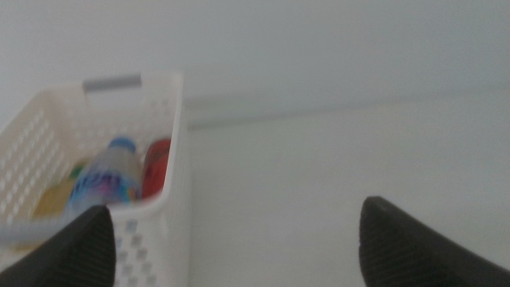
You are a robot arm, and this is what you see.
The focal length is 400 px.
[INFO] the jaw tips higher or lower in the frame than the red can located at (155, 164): lower
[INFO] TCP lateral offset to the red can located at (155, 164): 80 millimeters left
